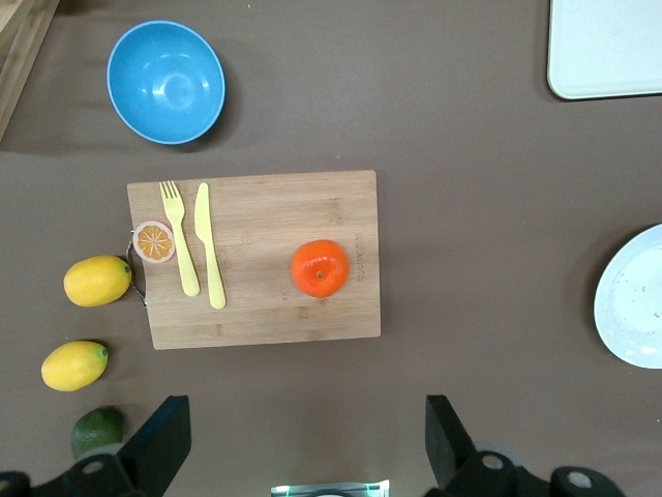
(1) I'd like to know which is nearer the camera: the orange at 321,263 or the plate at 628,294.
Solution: the orange
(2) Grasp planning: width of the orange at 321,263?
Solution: 7.5 cm
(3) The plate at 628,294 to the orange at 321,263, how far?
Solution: 46.7 cm
